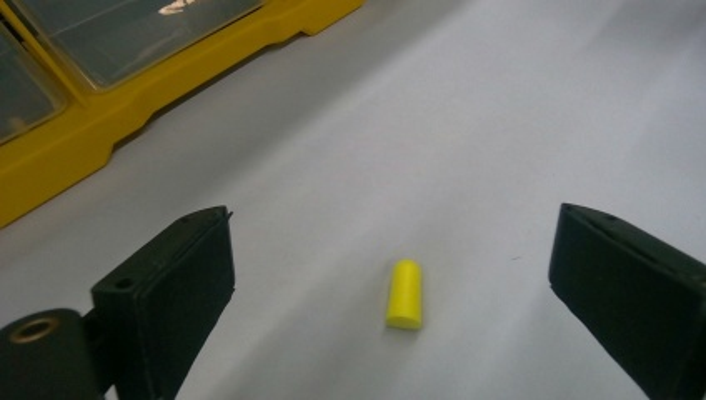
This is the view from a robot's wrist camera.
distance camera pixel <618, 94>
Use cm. 20.2
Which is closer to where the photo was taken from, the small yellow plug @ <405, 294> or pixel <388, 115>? small yellow plug @ <405, 294>
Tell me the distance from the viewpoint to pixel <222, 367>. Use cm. 12.6
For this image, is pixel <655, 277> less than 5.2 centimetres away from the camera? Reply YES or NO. NO.
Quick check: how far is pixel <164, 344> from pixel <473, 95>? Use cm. 19.0
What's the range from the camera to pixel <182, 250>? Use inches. 2.8
